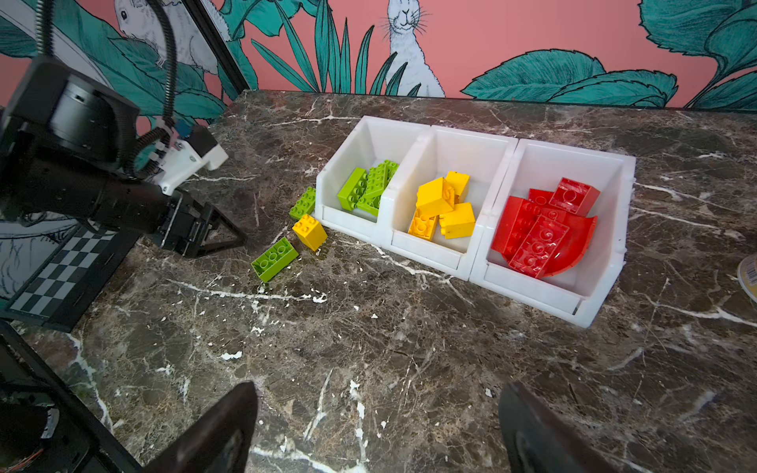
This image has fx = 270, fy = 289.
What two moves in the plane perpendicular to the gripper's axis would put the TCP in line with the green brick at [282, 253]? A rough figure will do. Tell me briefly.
Shift 139 mm left and 107 mm down.
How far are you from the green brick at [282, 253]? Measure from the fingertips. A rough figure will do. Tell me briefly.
345 mm from the fingertips.
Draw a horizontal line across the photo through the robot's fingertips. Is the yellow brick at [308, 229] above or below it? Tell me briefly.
The yellow brick at [308, 229] appears above the robot's fingertips in the photo.
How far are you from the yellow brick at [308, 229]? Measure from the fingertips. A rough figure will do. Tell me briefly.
321 mm from the fingertips.
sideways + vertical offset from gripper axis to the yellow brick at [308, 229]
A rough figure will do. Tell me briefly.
Move 94 mm left and 69 mm down.
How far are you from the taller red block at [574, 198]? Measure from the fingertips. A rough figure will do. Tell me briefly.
321 mm from the fingertips.
